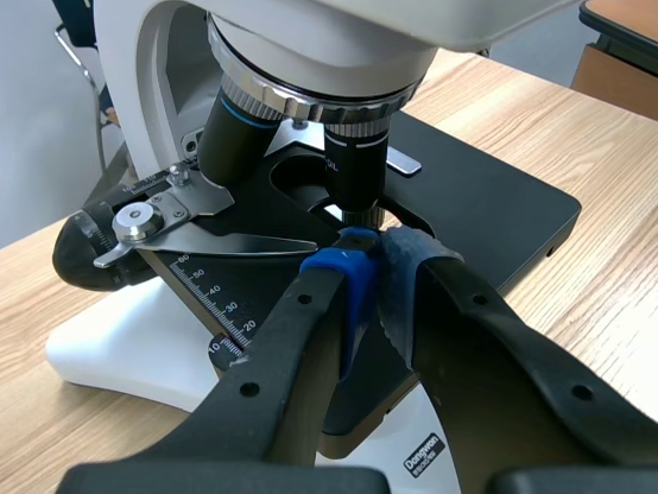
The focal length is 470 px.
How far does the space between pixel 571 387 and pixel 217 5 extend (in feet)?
0.391

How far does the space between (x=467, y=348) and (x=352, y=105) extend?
0.073m

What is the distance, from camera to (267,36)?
4.50 inches

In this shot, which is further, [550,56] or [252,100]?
[550,56]

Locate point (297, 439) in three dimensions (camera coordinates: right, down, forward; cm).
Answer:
(-0.5, 3.2, 7.6)

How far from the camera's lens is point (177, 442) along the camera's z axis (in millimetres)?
61

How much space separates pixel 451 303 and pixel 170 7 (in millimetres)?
131

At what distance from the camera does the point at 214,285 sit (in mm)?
158

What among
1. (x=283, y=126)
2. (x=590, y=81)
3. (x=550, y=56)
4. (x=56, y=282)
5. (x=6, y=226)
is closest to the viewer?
(x=283, y=126)

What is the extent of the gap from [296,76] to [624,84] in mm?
936

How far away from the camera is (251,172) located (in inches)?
6.63

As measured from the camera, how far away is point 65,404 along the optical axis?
327 millimetres

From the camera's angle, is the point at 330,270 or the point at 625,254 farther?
the point at 625,254

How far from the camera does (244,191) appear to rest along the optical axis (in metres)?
0.191

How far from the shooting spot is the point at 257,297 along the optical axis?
0.154 m

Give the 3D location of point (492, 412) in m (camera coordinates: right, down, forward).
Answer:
(0.029, 0.029, 0.081)

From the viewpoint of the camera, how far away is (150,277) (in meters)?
0.260

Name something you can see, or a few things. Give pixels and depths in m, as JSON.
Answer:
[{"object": "stage", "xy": [489, 204], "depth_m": 0.183}, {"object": "objective lens", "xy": [356, 162], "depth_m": 0.154}, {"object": "metal slide clip", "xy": [216, 244], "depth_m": 0.170}]
